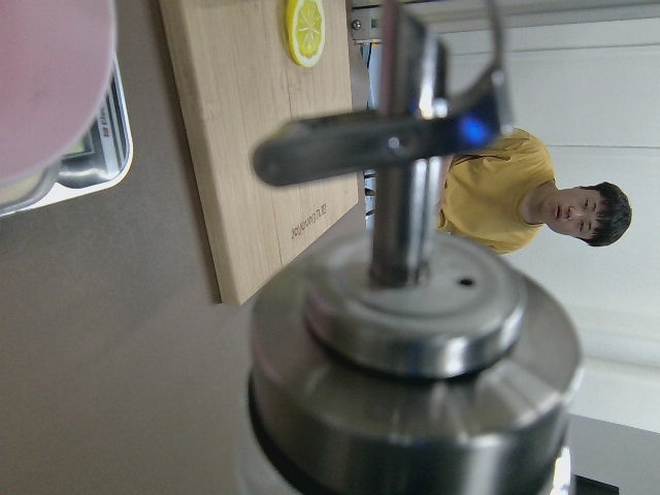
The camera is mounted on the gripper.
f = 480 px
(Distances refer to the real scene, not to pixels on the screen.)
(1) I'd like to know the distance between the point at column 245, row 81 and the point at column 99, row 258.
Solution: 15.8cm
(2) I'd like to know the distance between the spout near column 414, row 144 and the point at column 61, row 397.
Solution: 23.3cm
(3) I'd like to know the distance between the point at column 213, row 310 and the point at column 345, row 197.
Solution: 21.5cm
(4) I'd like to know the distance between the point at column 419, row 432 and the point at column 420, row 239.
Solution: 4.8cm
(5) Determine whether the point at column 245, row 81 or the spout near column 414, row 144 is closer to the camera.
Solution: The spout near column 414, row 144
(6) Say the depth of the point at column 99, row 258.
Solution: 26.1cm
